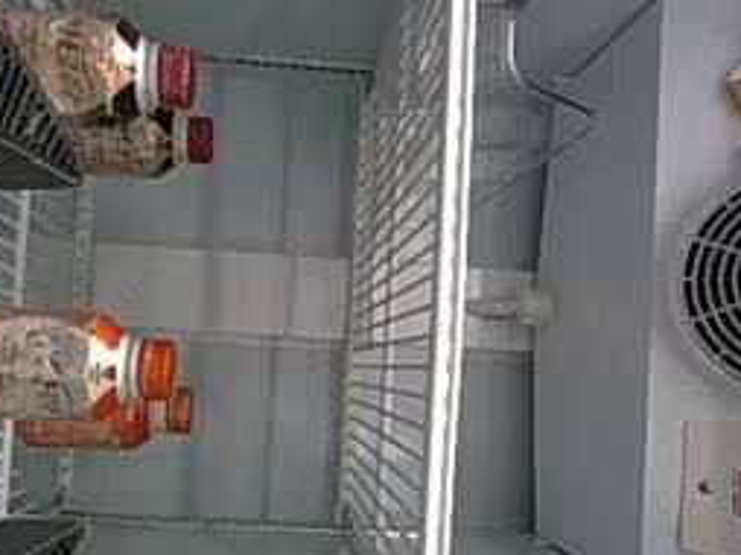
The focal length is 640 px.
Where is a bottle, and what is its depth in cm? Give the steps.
Pixel: (30, 363)
Endpoints: (53, 417), (58, 312)
Apparent size = sqrt((58 - 53)^2 + (417 - 312)^2) = 105 px
Real size ≈ 6.0 cm
Depth = focal length * real size / apparent size = 640 * 6.0 / 105 = 36.6 cm
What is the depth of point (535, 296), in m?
0.619
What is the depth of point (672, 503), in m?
0.464
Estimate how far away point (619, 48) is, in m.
0.538
